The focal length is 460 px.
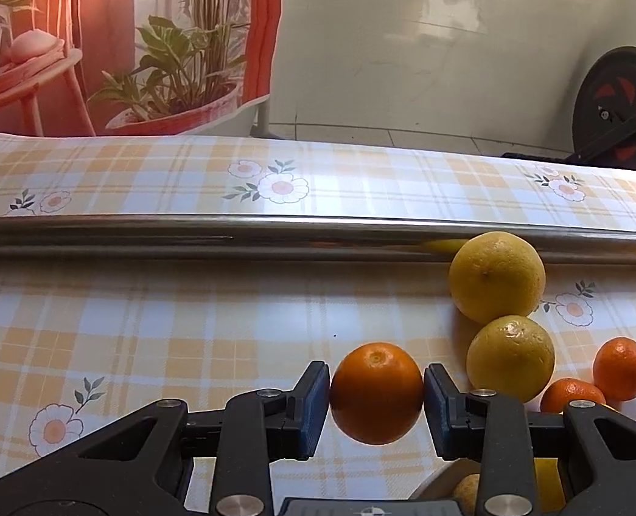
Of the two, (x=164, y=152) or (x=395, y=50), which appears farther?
(x=395, y=50)

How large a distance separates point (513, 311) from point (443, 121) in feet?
4.356

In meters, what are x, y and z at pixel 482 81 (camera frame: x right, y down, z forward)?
(0.519, -0.575, 1.323)

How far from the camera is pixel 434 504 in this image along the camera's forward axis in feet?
0.194

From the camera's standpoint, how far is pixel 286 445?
9.9 centimetres

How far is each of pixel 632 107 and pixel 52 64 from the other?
1370mm

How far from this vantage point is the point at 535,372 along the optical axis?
198 millimetres

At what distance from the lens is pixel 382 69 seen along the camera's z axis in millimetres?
1286

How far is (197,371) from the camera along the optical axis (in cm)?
22.4

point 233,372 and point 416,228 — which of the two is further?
point 416,228

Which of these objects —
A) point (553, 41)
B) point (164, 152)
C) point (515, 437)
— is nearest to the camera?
point (515, 437)

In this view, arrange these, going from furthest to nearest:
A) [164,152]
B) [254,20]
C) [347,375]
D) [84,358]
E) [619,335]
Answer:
[254,20]
[164,152]
[619,335]
[84,358]
[347,375]

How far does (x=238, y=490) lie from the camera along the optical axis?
66 millimetres

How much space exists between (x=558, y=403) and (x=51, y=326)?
0.910 feet

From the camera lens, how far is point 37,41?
582 millimetres

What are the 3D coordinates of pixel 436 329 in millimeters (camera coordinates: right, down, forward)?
(68, 41, 255)

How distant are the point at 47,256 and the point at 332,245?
0.185 metres

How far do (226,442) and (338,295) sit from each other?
0.190 meters

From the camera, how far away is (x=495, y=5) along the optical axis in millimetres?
1141

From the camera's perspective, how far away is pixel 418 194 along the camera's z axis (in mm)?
355

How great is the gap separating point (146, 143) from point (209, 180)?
92mm

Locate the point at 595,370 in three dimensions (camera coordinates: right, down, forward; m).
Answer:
(0.159, 0.066, 0.223)

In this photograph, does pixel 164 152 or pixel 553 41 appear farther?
pixel 553 41
